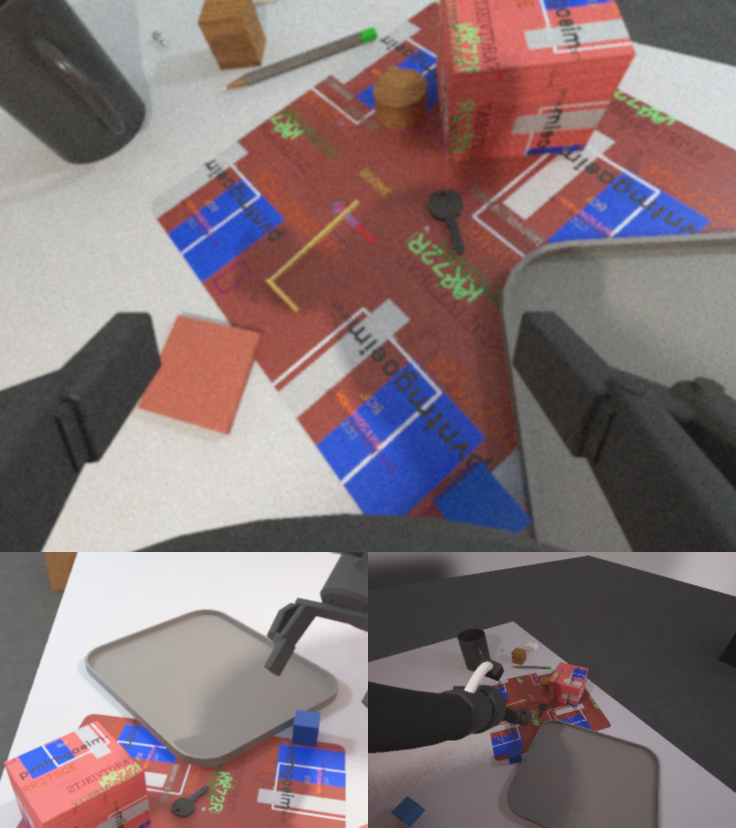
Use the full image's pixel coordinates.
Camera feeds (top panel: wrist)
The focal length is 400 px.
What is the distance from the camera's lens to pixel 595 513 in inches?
7.07

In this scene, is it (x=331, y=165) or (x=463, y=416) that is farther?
(x=331, y=165)

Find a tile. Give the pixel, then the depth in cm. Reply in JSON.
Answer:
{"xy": [203, 374], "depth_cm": 22.0}

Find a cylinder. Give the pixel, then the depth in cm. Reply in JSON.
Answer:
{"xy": [400, 97], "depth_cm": 27.0}

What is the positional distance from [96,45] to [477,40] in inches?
10.37

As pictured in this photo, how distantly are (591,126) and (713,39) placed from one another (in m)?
1.688

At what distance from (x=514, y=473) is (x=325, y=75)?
302mm

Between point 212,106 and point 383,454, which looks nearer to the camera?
point 383,454

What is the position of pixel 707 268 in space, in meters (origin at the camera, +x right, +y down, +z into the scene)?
(0.176, -0.004, 0.218)

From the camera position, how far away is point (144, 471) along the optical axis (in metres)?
0.208

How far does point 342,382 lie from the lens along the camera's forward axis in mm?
216

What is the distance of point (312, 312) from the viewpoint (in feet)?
0.771

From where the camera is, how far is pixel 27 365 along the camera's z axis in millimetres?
241

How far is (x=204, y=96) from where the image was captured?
325 mm

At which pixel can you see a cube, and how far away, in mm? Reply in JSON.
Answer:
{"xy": [480, 501], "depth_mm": 165}

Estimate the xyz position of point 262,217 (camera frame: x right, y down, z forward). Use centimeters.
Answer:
(-7.3, -4.0, 26.7)

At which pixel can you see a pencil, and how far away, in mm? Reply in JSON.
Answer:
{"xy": [304, 58], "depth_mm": 319}

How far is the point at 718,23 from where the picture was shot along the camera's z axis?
1.416m

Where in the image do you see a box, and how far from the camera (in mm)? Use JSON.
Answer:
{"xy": [528, 55], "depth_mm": 205}

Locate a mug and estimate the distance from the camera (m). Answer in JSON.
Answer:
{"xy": [16, 62], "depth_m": 0.232}

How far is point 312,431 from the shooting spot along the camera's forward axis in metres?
0.208

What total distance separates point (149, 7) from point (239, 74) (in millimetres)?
162
